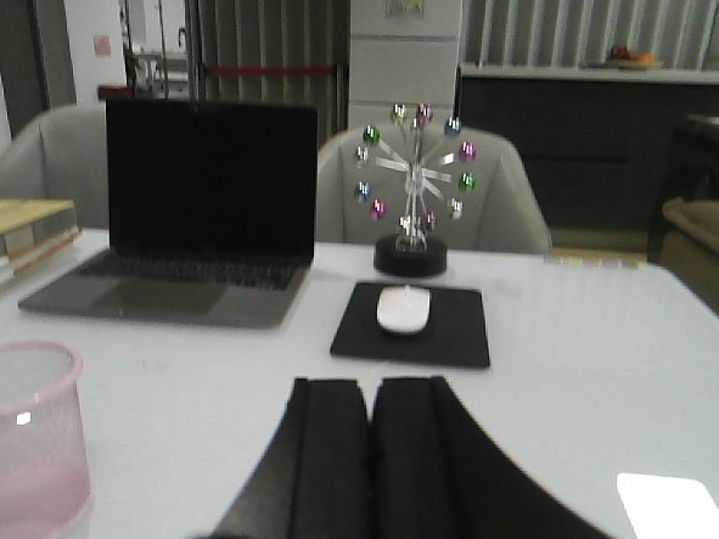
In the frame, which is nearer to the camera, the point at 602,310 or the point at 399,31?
the point at 602,310

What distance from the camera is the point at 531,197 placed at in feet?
3.208

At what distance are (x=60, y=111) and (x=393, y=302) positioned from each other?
91.4 cm

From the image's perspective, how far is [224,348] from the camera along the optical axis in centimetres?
61.2

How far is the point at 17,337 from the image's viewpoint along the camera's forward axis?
627 millimetres

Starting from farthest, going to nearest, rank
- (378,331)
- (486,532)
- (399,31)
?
1. (399,31)
2. (378,331)
3. (486,532)

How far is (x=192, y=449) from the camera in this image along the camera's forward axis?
46.3cm

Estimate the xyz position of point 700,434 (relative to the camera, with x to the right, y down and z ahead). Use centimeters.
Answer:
(27.8, 13.5, 49.6)

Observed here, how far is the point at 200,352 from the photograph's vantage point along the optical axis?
23.84 inches

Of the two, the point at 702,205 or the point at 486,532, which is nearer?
the point at 486,532

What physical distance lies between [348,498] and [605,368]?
1.877 ft

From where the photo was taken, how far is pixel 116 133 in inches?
32.70

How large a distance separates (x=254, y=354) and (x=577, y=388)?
1.020ft

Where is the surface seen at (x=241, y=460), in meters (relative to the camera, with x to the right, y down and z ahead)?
(-0.088, 0.143, 0.452)

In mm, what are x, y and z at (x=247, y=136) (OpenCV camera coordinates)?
(-152, -180, 812)

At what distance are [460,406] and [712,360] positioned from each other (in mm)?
616

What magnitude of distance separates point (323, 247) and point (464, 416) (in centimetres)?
82.4

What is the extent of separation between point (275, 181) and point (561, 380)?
17.92 inches

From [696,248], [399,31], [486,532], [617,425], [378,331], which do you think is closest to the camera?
[486,532]

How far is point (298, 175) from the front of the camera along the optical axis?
2.679ft

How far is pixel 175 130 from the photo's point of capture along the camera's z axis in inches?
32.32

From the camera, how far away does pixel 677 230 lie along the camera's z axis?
1576 mm

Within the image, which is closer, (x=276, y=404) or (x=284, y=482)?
(x=284, y=482)
